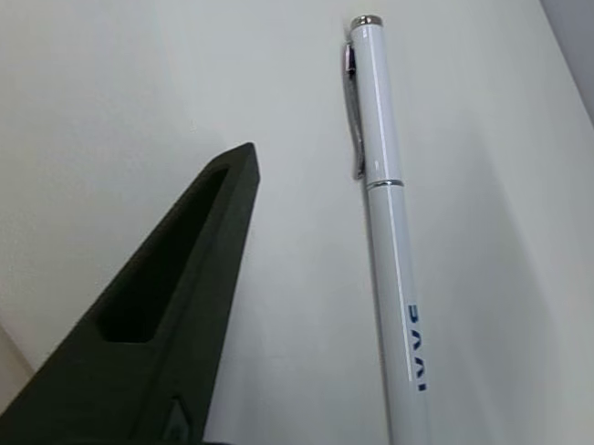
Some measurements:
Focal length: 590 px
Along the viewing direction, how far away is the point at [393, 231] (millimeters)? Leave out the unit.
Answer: 160
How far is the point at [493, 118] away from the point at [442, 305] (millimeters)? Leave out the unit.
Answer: 65
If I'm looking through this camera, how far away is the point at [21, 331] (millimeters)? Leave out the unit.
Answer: 134
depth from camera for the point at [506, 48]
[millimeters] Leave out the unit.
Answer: 191
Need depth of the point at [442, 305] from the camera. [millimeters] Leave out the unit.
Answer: 161
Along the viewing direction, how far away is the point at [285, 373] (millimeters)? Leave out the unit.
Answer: 148
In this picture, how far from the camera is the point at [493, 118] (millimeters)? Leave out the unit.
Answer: 182
